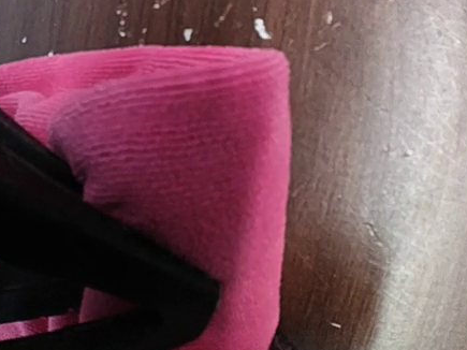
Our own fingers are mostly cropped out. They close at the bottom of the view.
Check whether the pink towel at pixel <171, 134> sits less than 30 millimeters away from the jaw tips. nope
